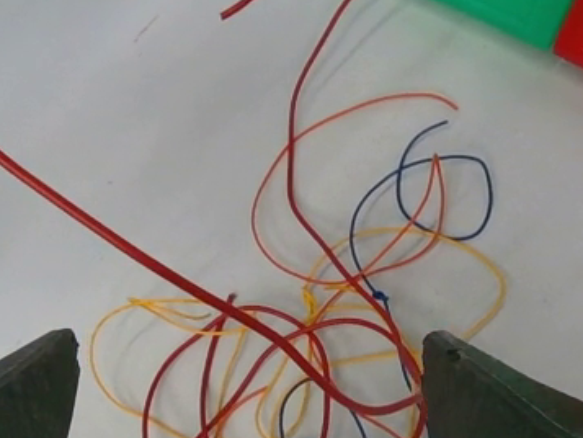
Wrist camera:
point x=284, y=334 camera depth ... 14.4in
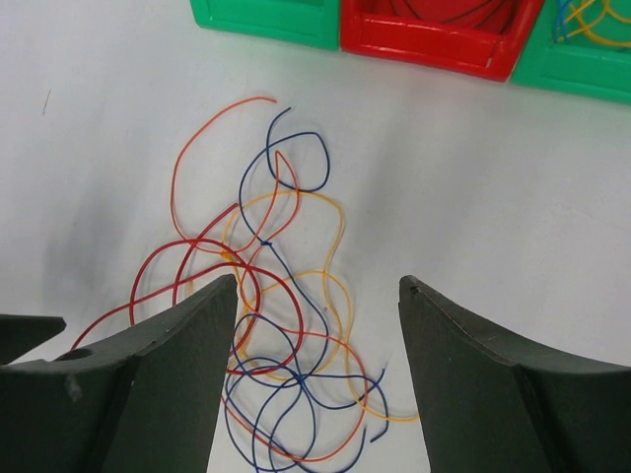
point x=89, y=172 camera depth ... 14.3in
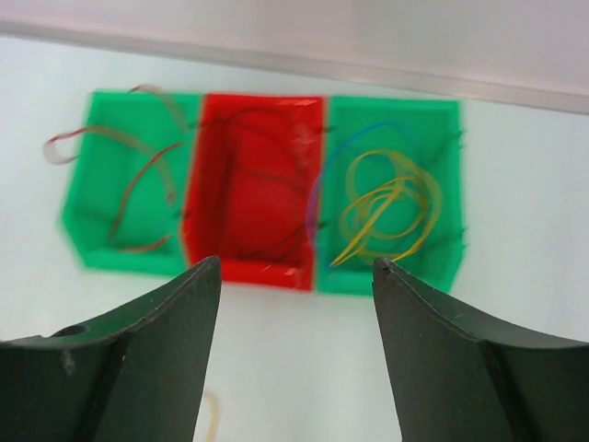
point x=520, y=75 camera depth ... 15.6in
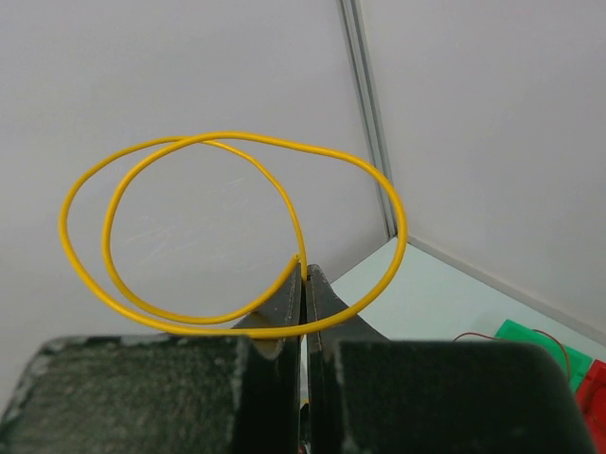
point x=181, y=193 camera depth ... 26.2in
